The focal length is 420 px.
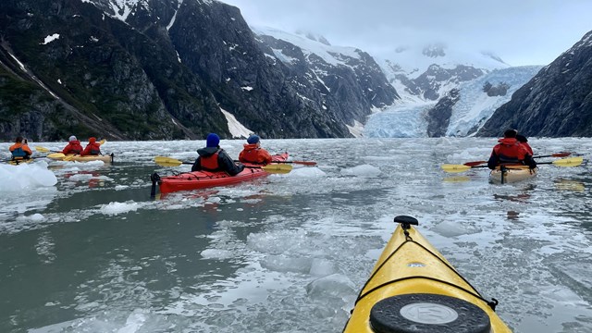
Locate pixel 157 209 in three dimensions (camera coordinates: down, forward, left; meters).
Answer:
(0.99, 9.53, 3.17)

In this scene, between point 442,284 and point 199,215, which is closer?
point 442,284

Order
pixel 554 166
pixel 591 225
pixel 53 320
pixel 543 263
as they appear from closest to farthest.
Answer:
pixel 53 320, pixel 543 263, pixel 591 225, pixel 554 166

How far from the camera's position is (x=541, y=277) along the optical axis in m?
4.84

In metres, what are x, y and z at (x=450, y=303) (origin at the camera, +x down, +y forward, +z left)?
(0.93, 2.83, -1.05)

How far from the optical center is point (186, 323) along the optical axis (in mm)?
3852

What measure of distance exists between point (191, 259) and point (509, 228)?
5483 millimetres

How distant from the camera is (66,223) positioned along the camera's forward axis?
803cm

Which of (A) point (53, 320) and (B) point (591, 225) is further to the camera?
(B) point (591, 225)

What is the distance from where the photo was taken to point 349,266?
534cm

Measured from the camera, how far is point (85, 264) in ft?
18.4

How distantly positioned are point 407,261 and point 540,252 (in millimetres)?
3252

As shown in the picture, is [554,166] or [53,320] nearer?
[53,320]

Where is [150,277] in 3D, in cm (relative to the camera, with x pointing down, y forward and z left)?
(135, 507, 178)

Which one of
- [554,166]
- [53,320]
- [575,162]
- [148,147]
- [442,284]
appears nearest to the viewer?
[442,284]

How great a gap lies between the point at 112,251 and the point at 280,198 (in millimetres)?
5502

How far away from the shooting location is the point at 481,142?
66.2 metres

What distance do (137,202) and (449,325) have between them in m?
9.41

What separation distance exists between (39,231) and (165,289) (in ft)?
13.4

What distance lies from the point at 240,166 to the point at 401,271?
11.5 metres

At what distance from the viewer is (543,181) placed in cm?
1405

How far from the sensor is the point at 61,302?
4.32 m

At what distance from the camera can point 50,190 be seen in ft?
41.2
